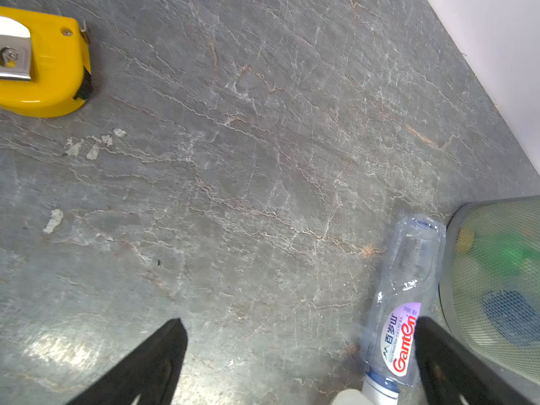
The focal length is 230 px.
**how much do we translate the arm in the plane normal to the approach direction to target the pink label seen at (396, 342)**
Right 10 cm and down 12 cm

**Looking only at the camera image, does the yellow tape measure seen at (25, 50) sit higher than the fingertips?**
Yes

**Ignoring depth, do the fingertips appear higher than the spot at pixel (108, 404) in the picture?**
Yes

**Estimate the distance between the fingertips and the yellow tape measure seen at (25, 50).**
20 cm

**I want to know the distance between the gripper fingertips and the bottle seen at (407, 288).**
18 cm

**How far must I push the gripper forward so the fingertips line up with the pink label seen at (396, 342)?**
7 cm

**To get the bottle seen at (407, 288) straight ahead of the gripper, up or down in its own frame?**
Down

